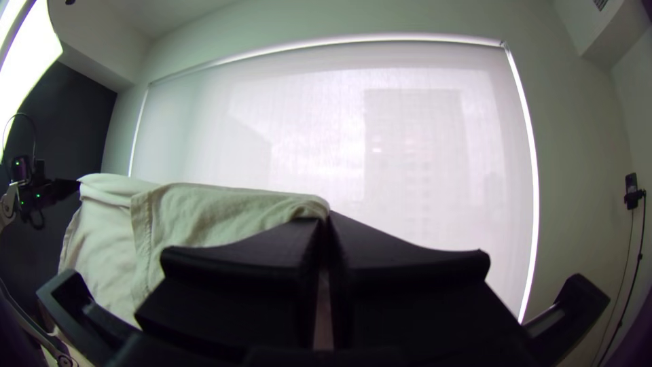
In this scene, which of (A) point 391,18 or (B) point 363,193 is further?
(A) point 391,18

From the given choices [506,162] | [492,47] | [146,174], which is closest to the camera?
[506,162]

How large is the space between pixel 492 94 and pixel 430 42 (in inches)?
11.91

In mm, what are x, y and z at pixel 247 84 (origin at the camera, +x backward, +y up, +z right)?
(-868, 281, -308)

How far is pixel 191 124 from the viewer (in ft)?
2.93

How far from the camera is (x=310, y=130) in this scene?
0.77 meters

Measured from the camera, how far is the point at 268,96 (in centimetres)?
83.0

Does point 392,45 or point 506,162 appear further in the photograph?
point 392,45

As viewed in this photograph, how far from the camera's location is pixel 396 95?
73.2cm

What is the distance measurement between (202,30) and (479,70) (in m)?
1.37

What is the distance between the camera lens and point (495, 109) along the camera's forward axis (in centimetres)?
64.8

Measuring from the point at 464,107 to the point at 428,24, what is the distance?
0.37m

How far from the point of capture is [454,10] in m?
0.75

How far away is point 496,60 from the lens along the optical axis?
678mm

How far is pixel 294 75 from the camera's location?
828 millimetres

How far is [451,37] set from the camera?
2.371ft

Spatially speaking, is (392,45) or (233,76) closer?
(392,45)

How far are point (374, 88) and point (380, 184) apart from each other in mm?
319

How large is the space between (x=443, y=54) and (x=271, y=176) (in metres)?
0.76

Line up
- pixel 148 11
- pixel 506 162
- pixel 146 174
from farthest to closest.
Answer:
pixel 148 11 > pixel 146 174 > pixel 506 162

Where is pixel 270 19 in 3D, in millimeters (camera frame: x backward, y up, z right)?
(-930, 628, -250)

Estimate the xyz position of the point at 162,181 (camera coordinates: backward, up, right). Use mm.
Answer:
(-869, -119, -734)

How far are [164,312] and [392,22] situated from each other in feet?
3.24
